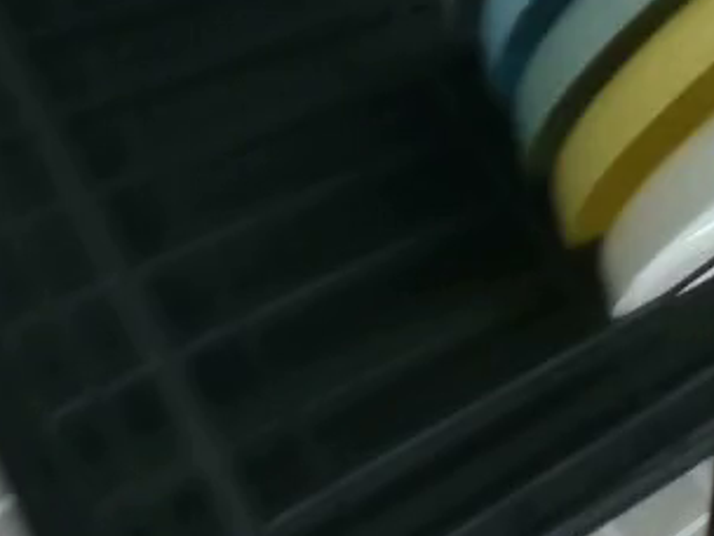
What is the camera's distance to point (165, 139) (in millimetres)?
502

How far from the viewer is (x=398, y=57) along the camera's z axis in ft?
1.784

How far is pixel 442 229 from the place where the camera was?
1.708 feet

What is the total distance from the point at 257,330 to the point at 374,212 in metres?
0.066

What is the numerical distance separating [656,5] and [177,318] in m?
0.184

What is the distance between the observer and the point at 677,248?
16.48 inches

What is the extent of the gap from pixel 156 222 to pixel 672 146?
178mm

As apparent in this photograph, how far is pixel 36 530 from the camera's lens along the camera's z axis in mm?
430

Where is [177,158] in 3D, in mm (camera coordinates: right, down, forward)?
(-64, -39, 500)

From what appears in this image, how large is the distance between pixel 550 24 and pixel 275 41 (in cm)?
13.0

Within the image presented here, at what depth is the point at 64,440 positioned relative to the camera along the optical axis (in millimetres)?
444

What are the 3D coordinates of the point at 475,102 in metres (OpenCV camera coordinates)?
(0.047, -0.065, 0.558)

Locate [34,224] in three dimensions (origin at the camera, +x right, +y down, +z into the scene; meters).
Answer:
(-0.109, -0.015, 0.475)

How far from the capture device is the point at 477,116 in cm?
55.5

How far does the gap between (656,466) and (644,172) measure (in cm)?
12.9

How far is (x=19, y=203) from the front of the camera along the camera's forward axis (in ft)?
1.561

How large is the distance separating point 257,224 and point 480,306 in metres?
0.085

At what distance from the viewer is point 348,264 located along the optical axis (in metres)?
0.502
